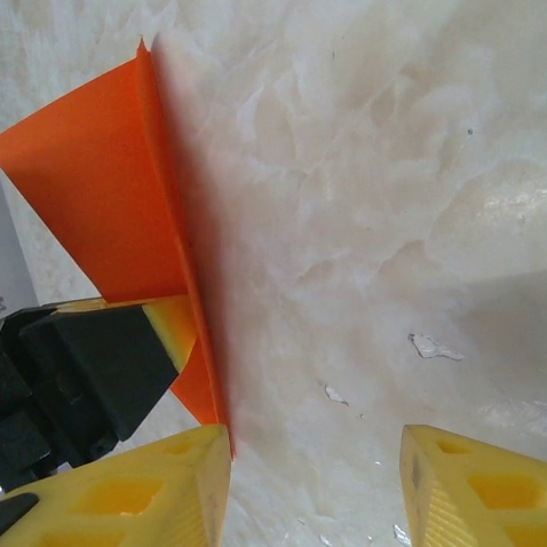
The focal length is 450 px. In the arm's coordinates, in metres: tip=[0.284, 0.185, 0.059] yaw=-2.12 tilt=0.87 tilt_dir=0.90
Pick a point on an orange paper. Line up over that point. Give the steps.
Orange paper: pixel (137, 255)
Going straight down, the gripper lands at: (452, 363)
Error right in the image ≈ -0.155 m
Error up in the image ≈ 0.000 m
Image right, in the arm's axes = (cos(yaw), sin(yaw)) = (cos(-2.12), sin(-2.12)) = (-0.522, -0.853)
Image up, in the arm's axes = (-sin(yaw), cos(yaw)) = (0.853, -0.522)
Move = error right × image right + error up × image up = -0.155 × (-0.522, -0.853) + 0.000 × (0.853, -0.522) = (0.081, 0.132) m
New position = tip + move = (0.284, 0.185) + (0.081, 0.132) = (0.365, 0.317) m
Length of the move = √(0.081² + 0.132²) = 0.155 m
Lined up to begin with (within 0.02 m)? 0.155 ≥ 0.02, so no
